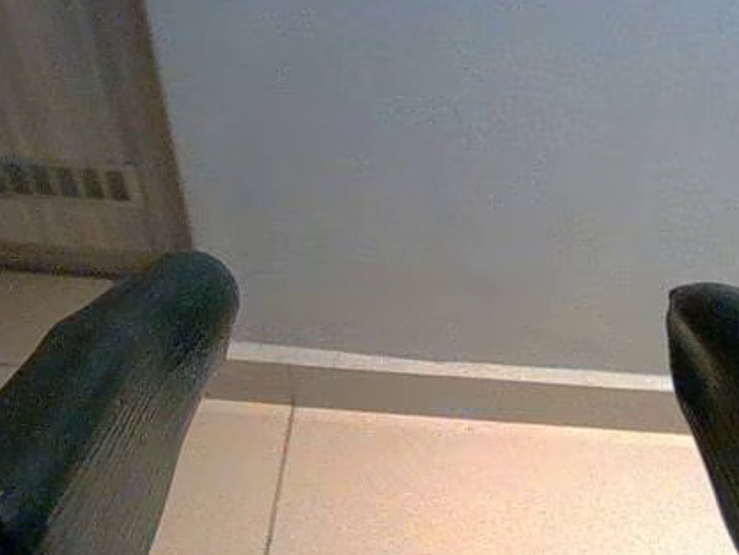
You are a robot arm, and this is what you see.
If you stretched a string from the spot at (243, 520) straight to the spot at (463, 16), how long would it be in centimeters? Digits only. 60.4
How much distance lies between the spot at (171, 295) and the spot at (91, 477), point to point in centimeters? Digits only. 2.8
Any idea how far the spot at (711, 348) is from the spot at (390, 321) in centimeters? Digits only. 76.0
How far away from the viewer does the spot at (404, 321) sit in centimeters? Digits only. 84.7
